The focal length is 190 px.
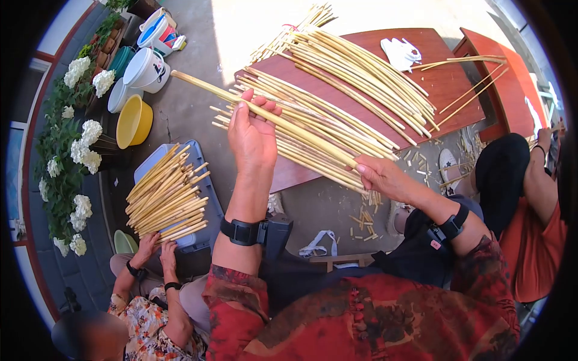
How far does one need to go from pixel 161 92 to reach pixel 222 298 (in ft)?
4.094

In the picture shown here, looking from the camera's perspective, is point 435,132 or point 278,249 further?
point 435,132

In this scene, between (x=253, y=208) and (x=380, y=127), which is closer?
(x=253, y=208)

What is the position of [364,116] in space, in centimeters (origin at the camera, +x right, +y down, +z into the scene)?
(21.8, -18.0, 48.6)

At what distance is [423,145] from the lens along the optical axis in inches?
24.49

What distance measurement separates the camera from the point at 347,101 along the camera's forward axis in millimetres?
497

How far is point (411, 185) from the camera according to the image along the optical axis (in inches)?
9.77

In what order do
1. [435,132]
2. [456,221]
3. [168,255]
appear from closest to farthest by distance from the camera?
[456,221], [435,132], [168,255]

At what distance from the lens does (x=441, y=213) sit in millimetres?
222

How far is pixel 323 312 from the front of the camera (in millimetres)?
208

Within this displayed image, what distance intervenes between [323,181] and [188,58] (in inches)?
42.79

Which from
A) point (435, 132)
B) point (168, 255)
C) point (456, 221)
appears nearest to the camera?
point (456, 221)

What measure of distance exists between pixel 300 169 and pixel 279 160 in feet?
0.214

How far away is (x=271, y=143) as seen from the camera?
0.892 feet

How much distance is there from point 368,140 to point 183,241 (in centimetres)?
74.3

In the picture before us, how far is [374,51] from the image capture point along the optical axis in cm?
47.2

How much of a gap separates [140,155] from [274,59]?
3.540 ft

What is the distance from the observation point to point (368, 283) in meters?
0.274

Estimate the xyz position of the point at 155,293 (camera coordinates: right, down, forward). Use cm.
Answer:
(-55.5, 47.5, 50.7)

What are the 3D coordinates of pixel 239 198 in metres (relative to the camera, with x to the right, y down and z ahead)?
(-0.070, 0.028, 0.254)

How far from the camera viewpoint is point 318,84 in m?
0.513

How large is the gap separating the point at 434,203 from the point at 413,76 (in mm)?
473
